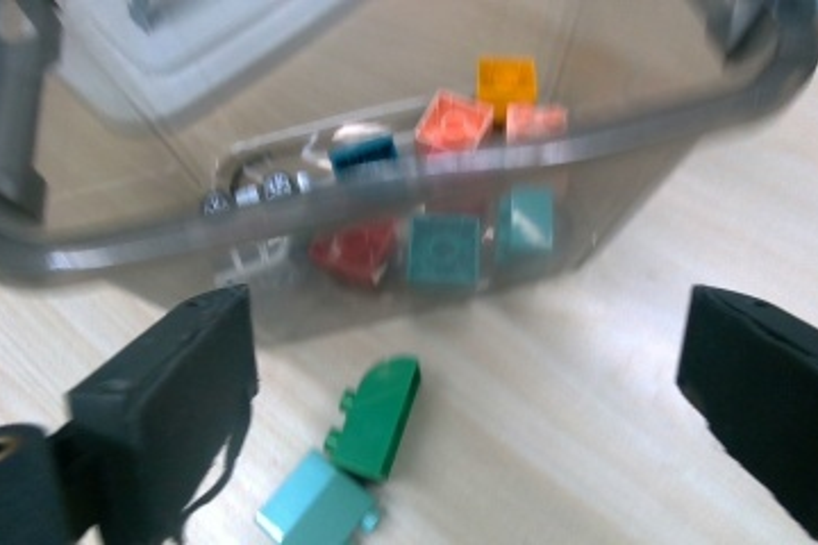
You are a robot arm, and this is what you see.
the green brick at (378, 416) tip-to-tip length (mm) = 47
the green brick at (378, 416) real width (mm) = 27
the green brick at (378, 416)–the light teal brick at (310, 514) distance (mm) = 41
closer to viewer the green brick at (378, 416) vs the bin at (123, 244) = bin
